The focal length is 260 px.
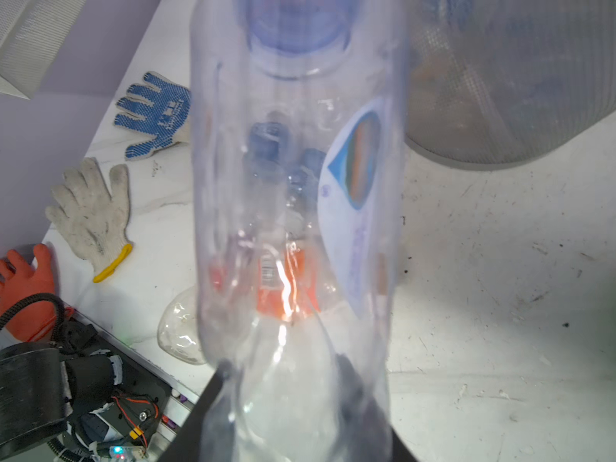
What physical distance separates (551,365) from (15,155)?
0.75 metres

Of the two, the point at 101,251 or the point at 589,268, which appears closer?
the point at 589,268

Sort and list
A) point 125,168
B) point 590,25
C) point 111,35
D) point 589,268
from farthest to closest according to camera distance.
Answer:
point 111,35 > point 125,168 > point 589,268 > point 590,25

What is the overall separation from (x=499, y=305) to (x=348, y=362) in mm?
158

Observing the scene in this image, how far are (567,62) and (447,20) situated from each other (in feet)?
0.24

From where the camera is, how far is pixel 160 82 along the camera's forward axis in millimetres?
439

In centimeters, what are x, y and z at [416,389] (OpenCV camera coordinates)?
(10.5, 14.7, 27.5)

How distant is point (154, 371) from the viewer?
328mm

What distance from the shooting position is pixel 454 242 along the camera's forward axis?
29.9 centimetres

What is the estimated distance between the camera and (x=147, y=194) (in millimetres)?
395

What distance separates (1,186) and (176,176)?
296 mm

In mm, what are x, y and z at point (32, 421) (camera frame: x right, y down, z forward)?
(-246, 159, 211)

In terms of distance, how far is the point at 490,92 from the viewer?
208 mm

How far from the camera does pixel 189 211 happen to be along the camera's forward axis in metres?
0.37

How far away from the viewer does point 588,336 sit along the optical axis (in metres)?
0.26

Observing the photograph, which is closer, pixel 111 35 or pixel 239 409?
pixel 239 409

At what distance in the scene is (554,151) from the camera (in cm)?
30.3

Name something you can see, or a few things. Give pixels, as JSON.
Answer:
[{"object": "clear plastic bottle", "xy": [297, 200]}]
